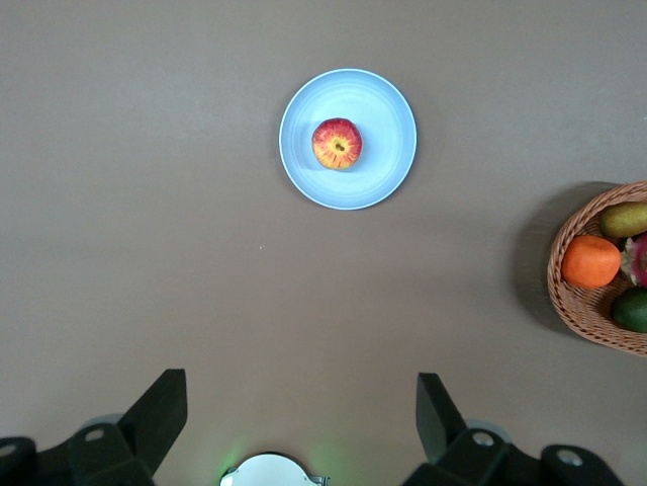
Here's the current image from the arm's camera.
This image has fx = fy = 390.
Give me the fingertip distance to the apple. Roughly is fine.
42 cm
